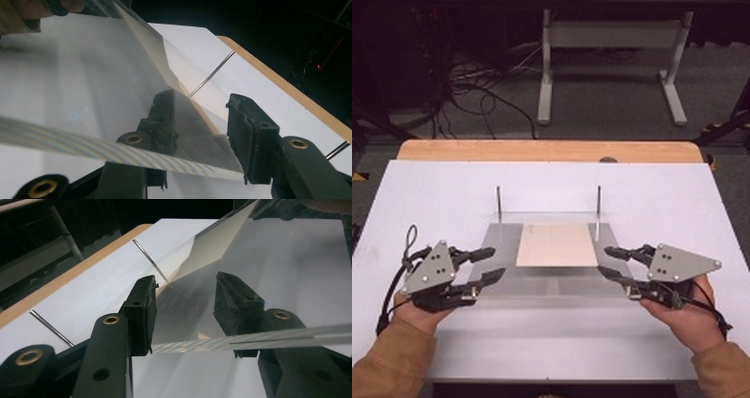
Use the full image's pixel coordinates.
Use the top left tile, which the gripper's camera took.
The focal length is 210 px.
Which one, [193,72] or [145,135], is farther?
[193,72]

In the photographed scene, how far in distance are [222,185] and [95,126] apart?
159 millimetres

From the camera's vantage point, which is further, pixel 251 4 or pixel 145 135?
pixel 251 4

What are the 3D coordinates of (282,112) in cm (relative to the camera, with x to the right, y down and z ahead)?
(19.4, 2.4, 36.6)

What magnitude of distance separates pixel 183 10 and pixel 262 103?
877mm

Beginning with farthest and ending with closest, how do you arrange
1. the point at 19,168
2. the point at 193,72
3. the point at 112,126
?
the point at 193,72 → the point at 112,126 → the point at 19,168

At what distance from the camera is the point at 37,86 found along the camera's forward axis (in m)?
0.269

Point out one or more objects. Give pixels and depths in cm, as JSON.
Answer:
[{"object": "pin", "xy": [206, 80], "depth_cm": 38.6}, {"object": "plate", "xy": [75, 102], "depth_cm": 26.4}]

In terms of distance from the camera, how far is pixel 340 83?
4.937 feet

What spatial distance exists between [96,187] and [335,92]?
1915mm

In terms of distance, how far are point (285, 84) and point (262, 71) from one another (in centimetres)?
6.6

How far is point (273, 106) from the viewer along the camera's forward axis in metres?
0.373

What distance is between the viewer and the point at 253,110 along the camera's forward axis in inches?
3.38

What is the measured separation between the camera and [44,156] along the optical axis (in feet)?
0.656

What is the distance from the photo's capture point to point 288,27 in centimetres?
141.2

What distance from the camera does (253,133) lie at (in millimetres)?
76

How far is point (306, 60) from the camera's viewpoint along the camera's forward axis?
1663 mm

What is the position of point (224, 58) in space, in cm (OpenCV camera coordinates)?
(11.8, -9.8, 49.4)
